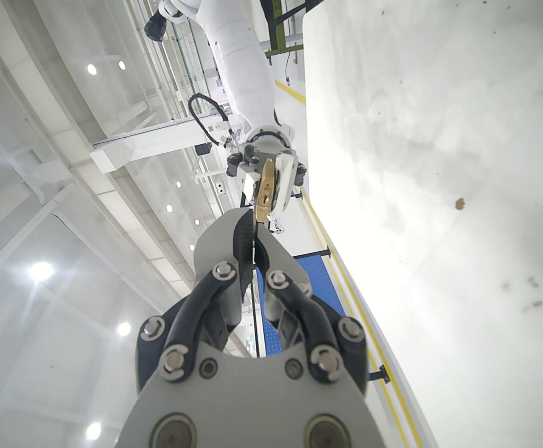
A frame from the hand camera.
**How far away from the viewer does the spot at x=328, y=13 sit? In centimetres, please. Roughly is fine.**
Maybe 37 cm.

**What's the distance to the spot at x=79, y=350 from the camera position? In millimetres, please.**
Maybe 2706 mm.

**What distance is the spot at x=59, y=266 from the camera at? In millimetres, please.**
2665 mm.

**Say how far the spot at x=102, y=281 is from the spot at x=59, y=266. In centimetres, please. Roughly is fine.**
Best guess: 72 cm.

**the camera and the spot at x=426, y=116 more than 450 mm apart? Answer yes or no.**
no

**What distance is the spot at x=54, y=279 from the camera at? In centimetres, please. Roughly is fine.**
Roughly 257 cm from the viewpoint.

